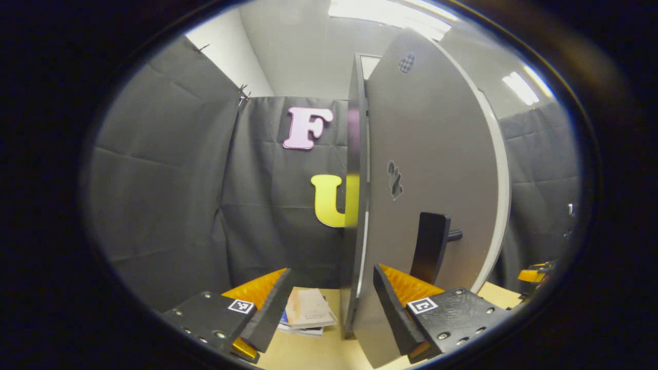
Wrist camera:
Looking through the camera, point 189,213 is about 22.8 inches away.
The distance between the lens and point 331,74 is 79.4 inches.
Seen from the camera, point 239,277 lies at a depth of 29.5 inches.
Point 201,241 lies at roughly 24.3 inches from the camera.
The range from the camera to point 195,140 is 24.2 inches.
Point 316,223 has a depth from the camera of 36.3 inches.
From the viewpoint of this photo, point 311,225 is 36.1 inches away.
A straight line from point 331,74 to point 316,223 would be 99.5 inches long.
